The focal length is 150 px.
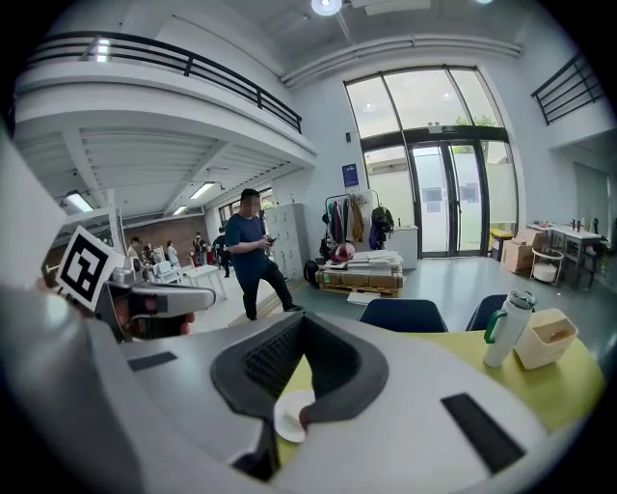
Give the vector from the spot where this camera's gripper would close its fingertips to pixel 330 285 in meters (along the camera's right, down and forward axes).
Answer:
(0.376, 0.591, 2.105)

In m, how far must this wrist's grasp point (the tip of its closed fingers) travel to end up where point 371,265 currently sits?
2.039

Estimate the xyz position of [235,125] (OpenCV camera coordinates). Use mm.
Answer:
(-836, -1395, 1336)

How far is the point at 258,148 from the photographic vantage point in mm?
1885

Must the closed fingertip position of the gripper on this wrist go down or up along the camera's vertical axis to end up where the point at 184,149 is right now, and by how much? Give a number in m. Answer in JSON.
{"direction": "up", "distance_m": 1.533}

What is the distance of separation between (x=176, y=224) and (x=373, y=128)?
701.5cm

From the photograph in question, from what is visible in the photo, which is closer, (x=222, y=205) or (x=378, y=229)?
(x=378, y=229)

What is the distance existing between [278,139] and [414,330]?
2.669 m

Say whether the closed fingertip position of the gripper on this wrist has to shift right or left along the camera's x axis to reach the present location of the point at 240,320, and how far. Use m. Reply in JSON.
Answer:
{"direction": "left", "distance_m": 1.003}

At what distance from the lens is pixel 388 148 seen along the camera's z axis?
2.488 m

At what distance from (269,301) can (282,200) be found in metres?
2.545

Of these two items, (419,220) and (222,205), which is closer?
(419,220)

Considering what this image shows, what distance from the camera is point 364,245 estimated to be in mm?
2731

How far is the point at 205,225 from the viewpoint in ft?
18.082

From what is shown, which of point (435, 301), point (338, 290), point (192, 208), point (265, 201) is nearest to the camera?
point (435, 301)

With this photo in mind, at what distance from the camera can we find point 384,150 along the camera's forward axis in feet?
8.393

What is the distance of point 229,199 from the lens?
193.33 inches

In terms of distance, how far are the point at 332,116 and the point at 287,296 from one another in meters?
3.724

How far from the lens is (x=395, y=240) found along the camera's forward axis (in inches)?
94.62

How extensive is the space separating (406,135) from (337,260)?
2.927 m

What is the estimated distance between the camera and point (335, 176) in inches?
115.78

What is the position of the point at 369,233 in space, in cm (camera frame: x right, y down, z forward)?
(119.5, -20.9, 261.9)

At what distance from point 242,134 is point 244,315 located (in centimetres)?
261.0

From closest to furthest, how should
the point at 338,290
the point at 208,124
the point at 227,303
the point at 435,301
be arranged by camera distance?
the point at 208,124 → the point at 435,301 → the point at 338,290 → the point at 227,303

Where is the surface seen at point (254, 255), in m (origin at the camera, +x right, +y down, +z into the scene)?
(-0.573, 0.124, 1.558)

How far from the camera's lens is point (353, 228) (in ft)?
8.269

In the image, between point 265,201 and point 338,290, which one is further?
point 265,201
